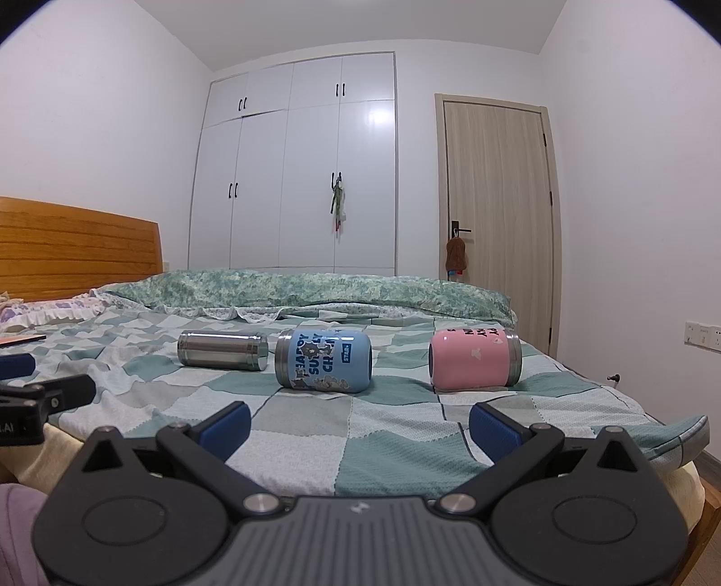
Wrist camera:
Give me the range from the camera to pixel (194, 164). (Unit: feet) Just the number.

8.0

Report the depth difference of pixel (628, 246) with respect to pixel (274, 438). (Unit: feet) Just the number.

3.5

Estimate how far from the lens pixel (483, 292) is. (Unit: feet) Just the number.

4.0

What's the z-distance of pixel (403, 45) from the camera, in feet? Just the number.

6.8

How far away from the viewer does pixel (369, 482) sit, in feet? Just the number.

0.6

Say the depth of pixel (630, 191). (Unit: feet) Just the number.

4.0

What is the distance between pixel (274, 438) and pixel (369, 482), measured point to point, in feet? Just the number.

0.4

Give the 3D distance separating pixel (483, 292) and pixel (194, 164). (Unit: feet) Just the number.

8.5

